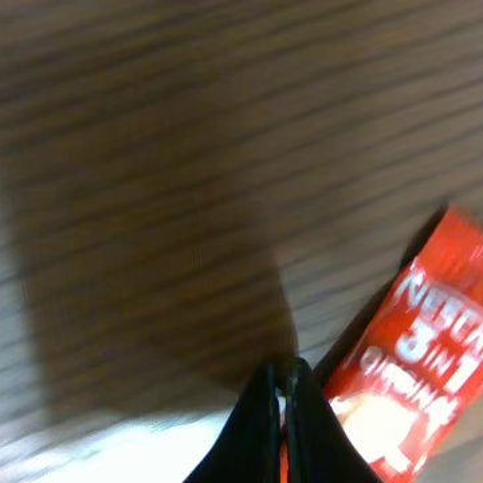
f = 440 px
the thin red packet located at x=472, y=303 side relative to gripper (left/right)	right
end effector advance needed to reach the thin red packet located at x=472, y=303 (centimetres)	1.2
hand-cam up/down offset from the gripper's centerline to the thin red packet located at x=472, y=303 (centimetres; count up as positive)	+1.7
